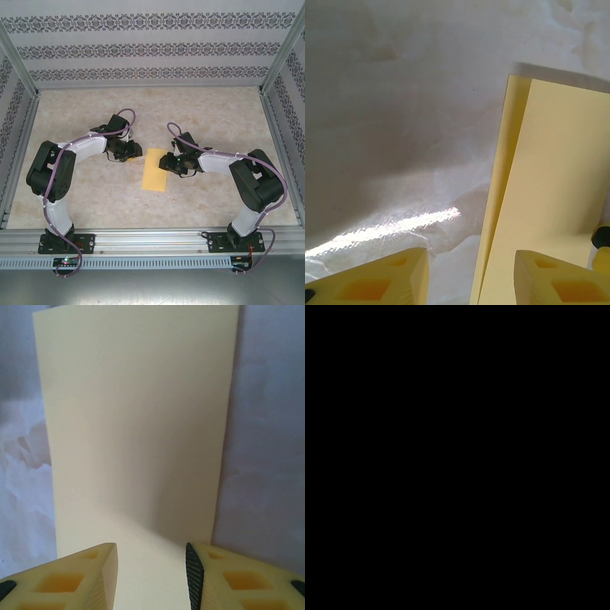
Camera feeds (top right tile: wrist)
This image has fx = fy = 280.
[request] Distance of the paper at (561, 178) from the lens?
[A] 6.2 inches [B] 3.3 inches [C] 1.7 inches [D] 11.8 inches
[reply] A
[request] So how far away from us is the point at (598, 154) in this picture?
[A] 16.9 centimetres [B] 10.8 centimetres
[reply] A
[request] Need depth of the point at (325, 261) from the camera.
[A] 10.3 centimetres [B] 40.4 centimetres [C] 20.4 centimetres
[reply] A
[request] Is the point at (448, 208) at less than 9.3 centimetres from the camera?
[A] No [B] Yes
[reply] A
